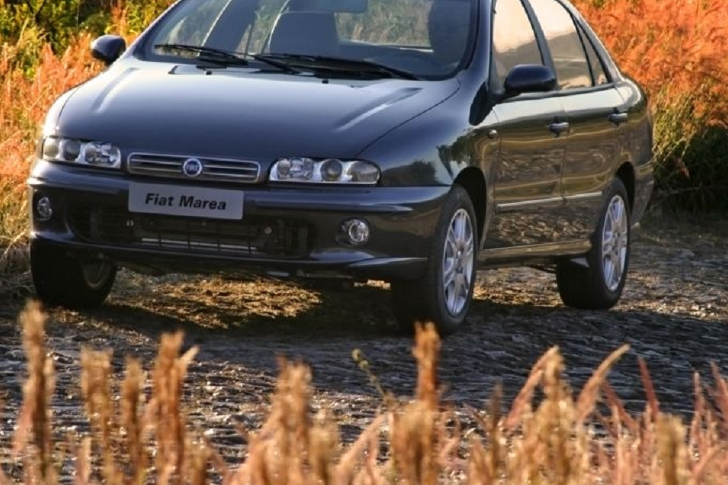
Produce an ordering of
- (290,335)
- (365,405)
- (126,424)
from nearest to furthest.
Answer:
(126,424) → (365,405) → (290,335)

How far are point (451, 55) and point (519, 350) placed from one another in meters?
1.74

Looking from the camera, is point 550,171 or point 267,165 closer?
point 267,165

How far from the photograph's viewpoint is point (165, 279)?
2159 centimetres

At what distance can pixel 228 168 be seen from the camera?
1717 cm

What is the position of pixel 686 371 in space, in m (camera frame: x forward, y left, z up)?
(18.07, -1.29, -0.52)

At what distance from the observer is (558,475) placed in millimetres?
6046

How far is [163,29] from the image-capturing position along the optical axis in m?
20.3

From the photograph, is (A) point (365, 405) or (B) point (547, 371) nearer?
(B) point (547, 371)

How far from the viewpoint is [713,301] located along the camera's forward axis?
23.3m

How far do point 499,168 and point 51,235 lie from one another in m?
2.38

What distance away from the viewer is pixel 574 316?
69.9ft

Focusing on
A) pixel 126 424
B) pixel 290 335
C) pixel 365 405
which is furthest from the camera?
pixel 290 335

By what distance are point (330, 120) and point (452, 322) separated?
1394 millimetres

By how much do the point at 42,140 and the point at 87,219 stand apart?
1.82ft

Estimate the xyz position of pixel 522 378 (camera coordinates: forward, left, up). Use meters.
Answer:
(16.99, -0.60, -0.51)

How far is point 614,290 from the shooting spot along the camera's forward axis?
22.3 m

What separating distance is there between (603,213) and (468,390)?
5903 millimetres

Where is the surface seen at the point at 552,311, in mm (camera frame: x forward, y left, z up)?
(21584, -901, -332)

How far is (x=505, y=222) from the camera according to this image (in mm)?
19659

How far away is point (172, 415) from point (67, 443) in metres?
7.55

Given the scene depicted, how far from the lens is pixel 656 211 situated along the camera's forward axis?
31.3 m

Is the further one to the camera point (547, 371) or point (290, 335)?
point (290, 335)
